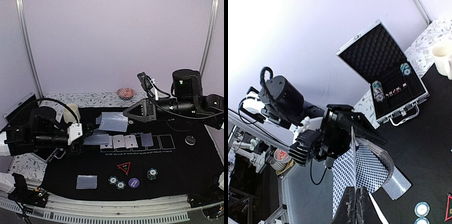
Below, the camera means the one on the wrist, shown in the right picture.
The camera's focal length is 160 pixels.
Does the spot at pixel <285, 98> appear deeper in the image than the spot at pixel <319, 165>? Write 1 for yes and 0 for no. 0
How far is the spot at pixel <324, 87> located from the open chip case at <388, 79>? approx. 28.6 cm
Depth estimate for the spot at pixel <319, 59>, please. approx. 64.8 cm
